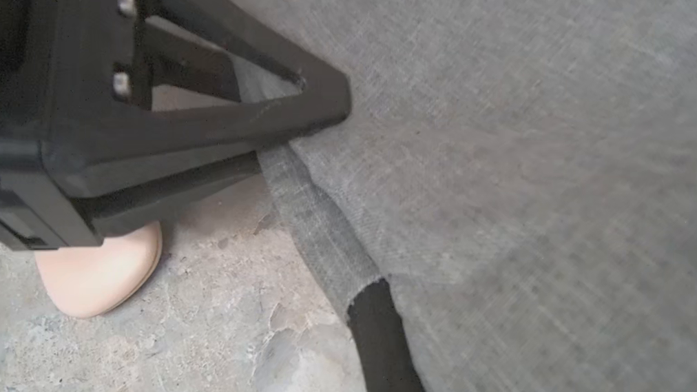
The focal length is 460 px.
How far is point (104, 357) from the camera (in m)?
0.194
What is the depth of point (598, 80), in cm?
11.3
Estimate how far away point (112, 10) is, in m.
0.120
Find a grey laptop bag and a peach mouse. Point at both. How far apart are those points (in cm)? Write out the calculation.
Grey laptop bag: at (642, 122), depth ~ 10.3 cm
Peach mouse: at (100, 273), depth ~ 19.1 cm
Gap across the image ~ 18.3 cm
Depth gap = 19.1 - 10.3 = 8.8 cm
Straight-line distance = sqrt(gap across the image**2 + depth gap**2) = sqrt(18.3**2 + 8.8**2) = 20.3 cm
